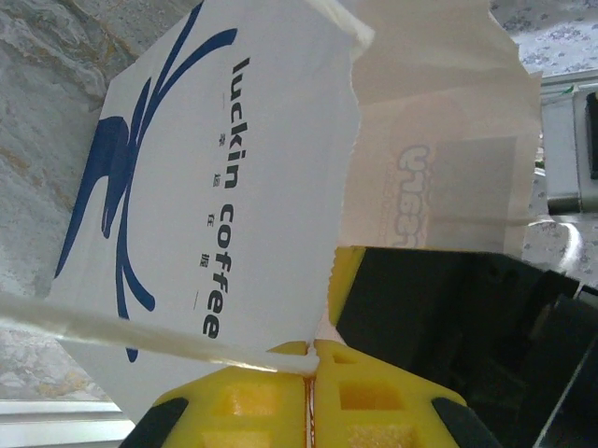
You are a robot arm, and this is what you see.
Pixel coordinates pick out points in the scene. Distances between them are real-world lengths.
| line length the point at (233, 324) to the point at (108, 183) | 7.1 inches |
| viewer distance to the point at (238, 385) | 2.7 inches |
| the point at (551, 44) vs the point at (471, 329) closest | The point at (471, 329) |
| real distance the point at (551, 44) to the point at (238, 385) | 35.5 inches |
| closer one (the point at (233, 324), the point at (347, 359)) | The point at (347, 359) |
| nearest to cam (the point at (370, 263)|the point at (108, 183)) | The point at (370, 263) |
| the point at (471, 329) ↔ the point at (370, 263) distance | 1.6 inches |
